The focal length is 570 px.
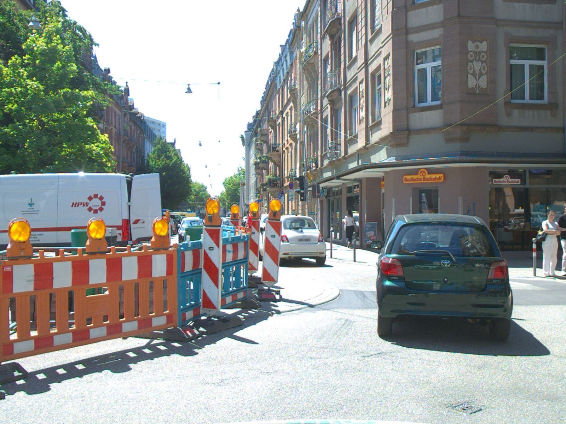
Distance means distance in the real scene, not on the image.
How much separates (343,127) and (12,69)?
16.9 meters

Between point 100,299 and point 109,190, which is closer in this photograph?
point 100,299

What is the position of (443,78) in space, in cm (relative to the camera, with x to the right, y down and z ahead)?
(583, -460, 2049)

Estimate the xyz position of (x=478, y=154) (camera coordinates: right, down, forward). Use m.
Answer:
(6.66, -1.88, 19.29)

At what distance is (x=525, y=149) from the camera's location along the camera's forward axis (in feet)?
64.0

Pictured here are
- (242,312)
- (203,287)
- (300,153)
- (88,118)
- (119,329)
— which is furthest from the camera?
(300,153)

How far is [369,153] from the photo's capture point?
25.8 meters

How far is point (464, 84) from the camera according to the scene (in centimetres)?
1930

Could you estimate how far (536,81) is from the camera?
65.0 feet

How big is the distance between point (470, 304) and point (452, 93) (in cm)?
1446

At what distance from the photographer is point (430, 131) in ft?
66.0

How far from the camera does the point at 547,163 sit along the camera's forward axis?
1836cm

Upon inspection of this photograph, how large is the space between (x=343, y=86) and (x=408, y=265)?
24.3 m

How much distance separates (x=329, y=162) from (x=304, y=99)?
477 inches

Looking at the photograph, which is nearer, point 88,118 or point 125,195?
point 125,195

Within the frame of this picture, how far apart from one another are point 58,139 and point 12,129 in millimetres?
2294

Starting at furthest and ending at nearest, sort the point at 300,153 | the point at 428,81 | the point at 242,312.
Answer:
1. the point at 300,153
2. the point at 428,81
3. the point at 242,312

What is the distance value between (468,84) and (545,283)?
8.70 meters

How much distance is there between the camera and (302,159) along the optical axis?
50.3m

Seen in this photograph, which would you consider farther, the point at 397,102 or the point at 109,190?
the point at 397,102

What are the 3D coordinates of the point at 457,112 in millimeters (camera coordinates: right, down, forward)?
(5985, -3237, 19353)

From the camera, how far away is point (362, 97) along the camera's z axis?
28.0 m

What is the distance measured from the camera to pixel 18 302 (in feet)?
25.8
